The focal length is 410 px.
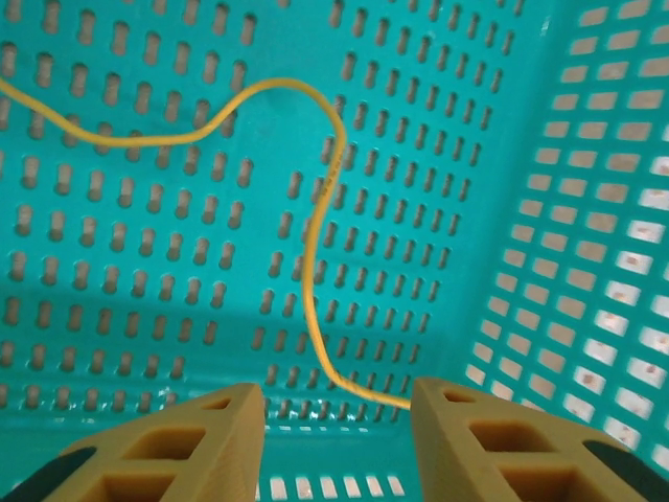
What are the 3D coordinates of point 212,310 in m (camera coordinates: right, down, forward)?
(-0.043, 0.023, 0.149)

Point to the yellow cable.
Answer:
[313, 241]

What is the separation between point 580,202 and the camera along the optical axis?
0.148 metres

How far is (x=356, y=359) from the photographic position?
17.4cm

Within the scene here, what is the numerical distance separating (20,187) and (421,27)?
0.475ft

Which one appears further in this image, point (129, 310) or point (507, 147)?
point (507, 147)

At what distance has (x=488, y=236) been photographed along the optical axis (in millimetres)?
176

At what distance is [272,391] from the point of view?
0.165 meters

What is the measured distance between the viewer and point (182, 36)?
126 mm

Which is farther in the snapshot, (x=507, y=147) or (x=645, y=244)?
(x=507, y=147)

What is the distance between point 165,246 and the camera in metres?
0.139

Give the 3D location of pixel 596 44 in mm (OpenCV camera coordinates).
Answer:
(99, -76, 150)

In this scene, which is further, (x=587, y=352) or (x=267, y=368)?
(x=267, y=368)

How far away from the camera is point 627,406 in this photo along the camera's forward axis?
5.02 inches

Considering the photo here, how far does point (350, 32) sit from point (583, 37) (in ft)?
0.299

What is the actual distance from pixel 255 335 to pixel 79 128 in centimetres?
9.2

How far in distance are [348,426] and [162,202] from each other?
0.406 ft

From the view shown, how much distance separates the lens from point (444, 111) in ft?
0.534
